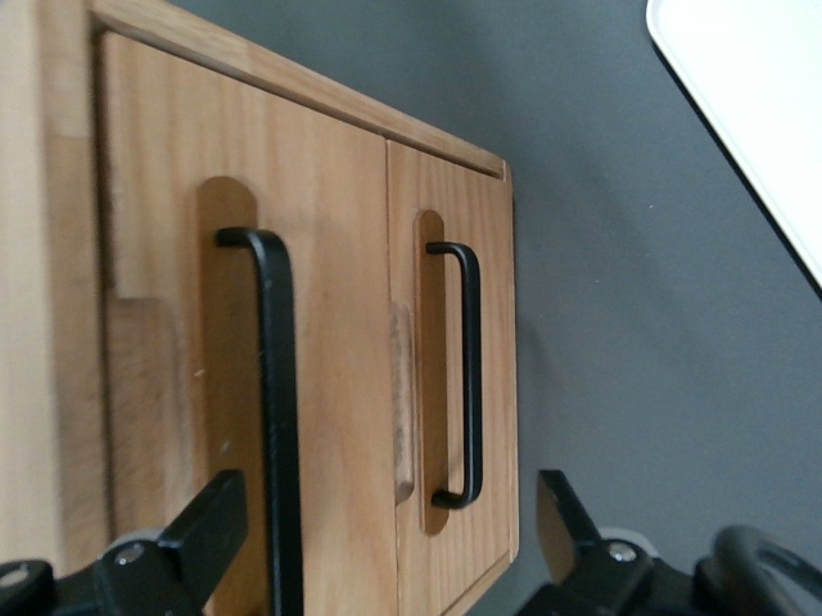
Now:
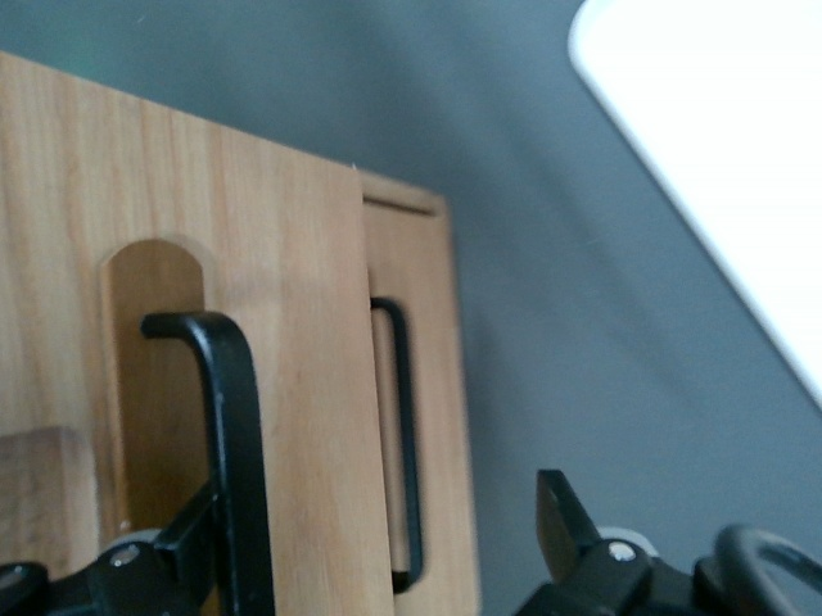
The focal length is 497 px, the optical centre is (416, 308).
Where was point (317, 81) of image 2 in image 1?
[393, 45]
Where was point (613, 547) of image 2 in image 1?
on the gripper
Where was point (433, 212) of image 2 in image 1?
[498, 175]
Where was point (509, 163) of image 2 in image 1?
[580, 127]
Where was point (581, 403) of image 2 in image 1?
[637, 360]
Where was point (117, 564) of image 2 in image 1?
on the gripper
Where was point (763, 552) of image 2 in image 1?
on the gripper
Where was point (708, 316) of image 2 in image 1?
[772, 279]
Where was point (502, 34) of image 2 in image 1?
out of view
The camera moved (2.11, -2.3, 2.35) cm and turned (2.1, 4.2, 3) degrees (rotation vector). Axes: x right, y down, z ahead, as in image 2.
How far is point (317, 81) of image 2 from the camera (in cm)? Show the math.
In image 1: (393, 45)
Lens distortion: small
Without the rotation = (393, 45) rotated by (-2.1, -4.2, -3) degrees = (344, 69)
Parallax in x = 344 - 317 = 27 px
Pixels from centre = 344 - 416 = -72 px
Depth = (focal length × move right - pixels from centre × move ahead) / parallax = (497 × 2.11 - (-72) × 2.35) / 27 = (1048.67 - (-169.2)) / 27 = 1217.87 / 27 = 45.1 cm
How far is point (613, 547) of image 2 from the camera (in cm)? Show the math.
In image 1: it moves with the camera, so can't triangulate
Depth by eye ≈ 9.6 cm
